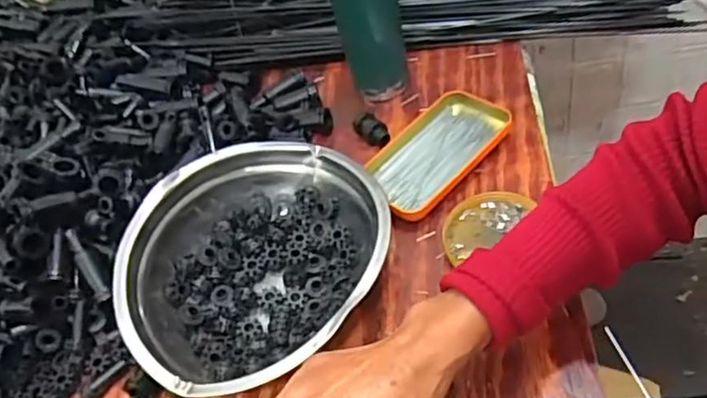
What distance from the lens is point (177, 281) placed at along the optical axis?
505 millimetres

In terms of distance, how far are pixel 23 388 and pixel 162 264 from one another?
0.448 feet

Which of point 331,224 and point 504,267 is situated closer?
point 504,267

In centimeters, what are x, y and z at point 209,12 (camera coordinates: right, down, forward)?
(-15.7, -20.4, 75.2)

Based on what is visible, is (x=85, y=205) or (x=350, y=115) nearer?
(x=85, y=205)

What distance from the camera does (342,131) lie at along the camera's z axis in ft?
2.082

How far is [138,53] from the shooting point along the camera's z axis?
30.19 inches

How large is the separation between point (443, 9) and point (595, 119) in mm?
547

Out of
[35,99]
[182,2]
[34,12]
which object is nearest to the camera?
[35,99]

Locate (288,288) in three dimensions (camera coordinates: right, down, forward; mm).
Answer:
(-50, 71, 504)

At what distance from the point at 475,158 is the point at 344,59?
0.726 ft

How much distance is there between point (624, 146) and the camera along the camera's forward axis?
1.310 ft

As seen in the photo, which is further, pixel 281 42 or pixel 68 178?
pixel 281 42

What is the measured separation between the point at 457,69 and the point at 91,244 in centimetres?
39.2

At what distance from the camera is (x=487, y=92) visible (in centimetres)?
63.7

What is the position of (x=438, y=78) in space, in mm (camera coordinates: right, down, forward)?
(91, -124, 681)

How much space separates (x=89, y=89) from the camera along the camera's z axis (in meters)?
0.701

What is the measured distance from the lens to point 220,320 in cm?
48.5

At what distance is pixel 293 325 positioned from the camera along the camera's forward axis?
47.6 centimetres

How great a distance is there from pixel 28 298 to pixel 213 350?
0.149m

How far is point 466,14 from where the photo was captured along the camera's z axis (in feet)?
2.322

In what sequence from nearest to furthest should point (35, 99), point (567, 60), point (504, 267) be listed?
1. point (504, 267)
2. point (35, 99)
3. point (567, 60)

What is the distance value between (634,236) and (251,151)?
0.996 feet
